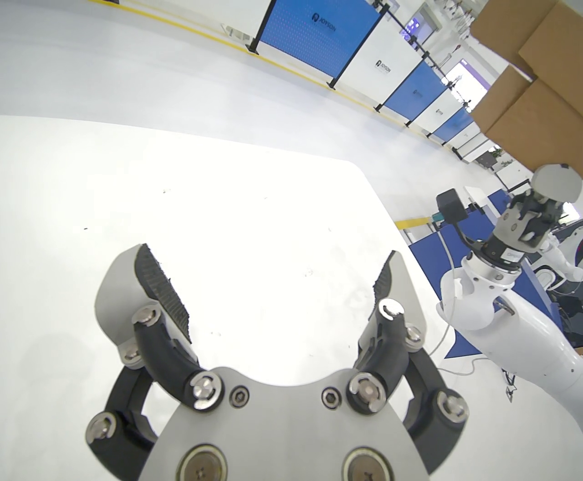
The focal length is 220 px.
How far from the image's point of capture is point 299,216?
1.486ft

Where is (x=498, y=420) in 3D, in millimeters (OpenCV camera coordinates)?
(1980, 1610, 1763)

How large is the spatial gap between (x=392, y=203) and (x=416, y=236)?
440mm

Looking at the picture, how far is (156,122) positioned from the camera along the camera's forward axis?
125.3 cm

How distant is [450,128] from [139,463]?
6733 mm

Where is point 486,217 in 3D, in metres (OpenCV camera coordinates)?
(0.872, -0.123, 0.892)

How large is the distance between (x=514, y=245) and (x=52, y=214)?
58.9 cm

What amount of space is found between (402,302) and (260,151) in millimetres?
474

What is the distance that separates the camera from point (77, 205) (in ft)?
0.81

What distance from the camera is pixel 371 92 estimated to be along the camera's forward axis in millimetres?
3526

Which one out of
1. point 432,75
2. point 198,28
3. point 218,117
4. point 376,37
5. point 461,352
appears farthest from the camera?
point 432,75

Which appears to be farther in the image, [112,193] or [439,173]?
[439,173]

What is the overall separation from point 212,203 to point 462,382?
2459 millimetres

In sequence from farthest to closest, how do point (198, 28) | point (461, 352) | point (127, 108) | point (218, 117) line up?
1. point (198, 28)
2. point (218, 117)
3. point (127, 108)
4. point (461, 352)

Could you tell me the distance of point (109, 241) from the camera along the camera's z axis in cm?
25.0

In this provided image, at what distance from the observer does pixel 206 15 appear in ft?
6.72

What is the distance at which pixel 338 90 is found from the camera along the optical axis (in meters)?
3.33

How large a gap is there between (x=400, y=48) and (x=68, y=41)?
391.5 cm

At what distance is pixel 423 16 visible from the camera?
376.4 centimetres

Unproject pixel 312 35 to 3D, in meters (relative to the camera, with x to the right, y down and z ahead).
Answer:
(0.352, -2.592, 2.537)

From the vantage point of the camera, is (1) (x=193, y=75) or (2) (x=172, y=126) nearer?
(2) (x=172, y=126)

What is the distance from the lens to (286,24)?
236.0 cm

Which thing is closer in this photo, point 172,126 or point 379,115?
point 172,126
